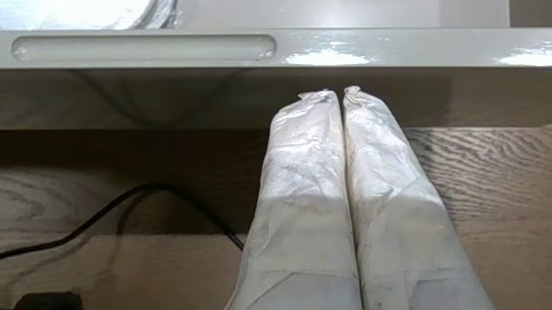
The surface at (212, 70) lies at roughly 11.0 inches from the camera.
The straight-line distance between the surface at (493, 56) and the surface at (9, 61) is 9.0 inches.
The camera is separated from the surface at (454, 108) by 15.2 inches.
